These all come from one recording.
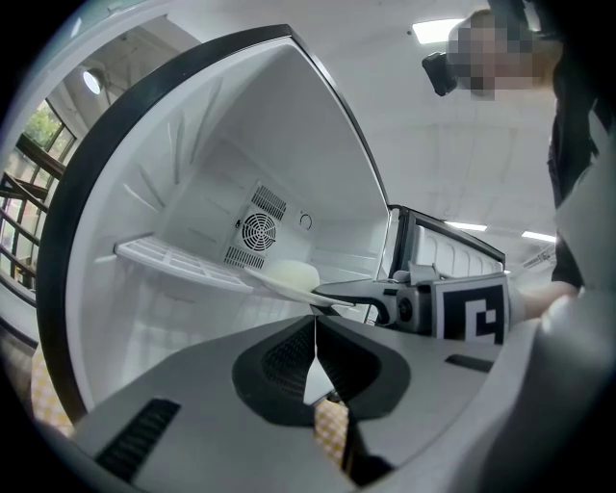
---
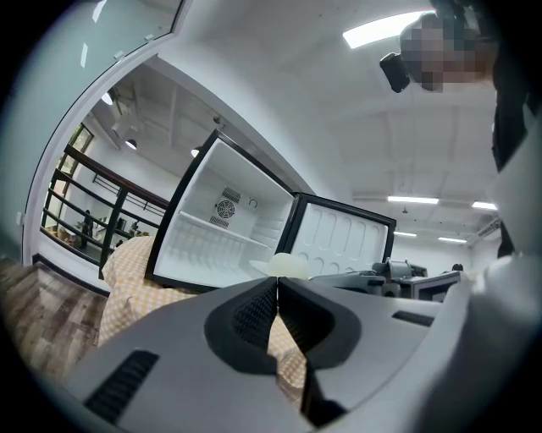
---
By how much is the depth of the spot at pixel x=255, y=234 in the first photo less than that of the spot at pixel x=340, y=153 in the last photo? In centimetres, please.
247.7
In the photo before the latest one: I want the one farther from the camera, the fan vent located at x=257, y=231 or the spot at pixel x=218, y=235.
fan vent located at x=257, y=231
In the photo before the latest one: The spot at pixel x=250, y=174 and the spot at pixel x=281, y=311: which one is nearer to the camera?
spot at pixel x=250, y=174
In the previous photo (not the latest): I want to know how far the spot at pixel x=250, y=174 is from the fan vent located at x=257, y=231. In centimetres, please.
12.2
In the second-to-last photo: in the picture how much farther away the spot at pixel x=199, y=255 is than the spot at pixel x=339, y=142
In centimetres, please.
3.0
